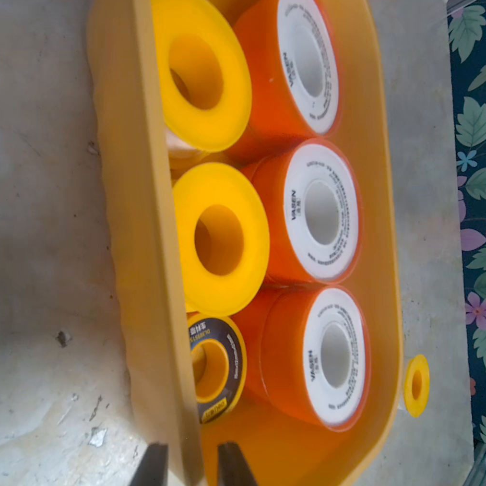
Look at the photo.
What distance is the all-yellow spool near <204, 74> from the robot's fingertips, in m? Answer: about 0.133 m
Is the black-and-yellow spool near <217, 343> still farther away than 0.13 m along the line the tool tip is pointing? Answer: no
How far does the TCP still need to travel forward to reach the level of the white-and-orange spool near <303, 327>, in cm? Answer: about 5.7 cm
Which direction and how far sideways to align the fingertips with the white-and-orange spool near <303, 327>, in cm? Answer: 4.7 cm to the right
